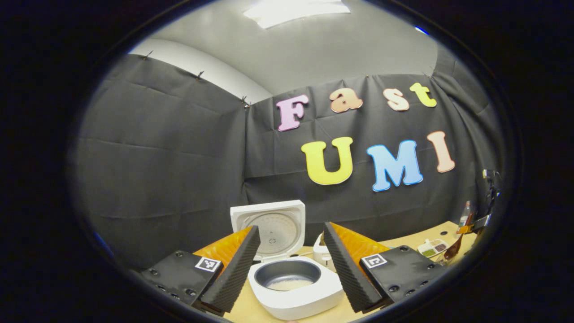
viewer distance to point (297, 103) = 1.122 m
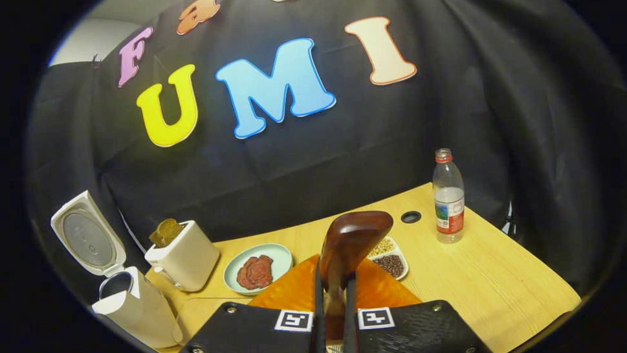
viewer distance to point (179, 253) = 0.451 m
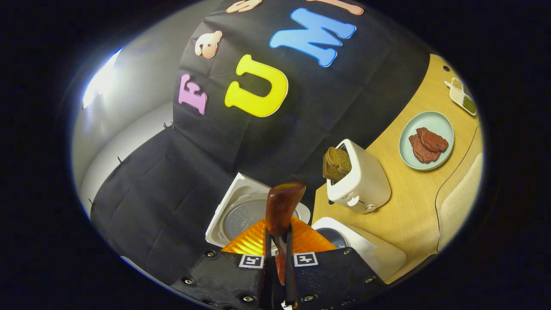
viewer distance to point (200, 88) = 0.731 m
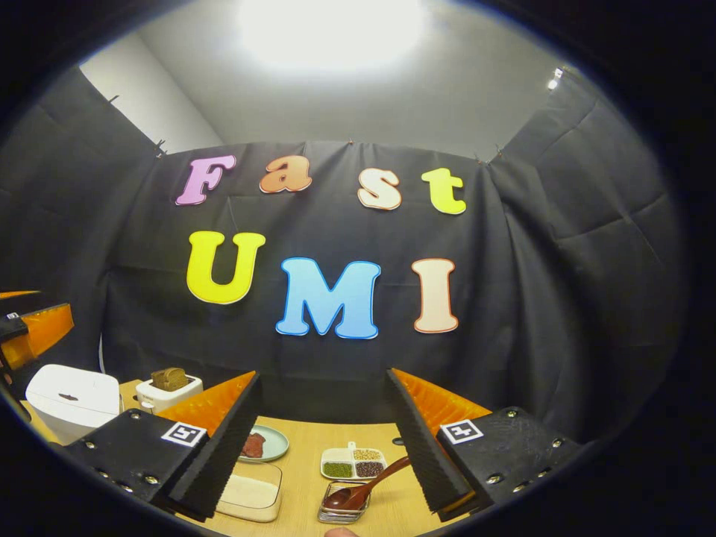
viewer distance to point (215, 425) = 0.067 m
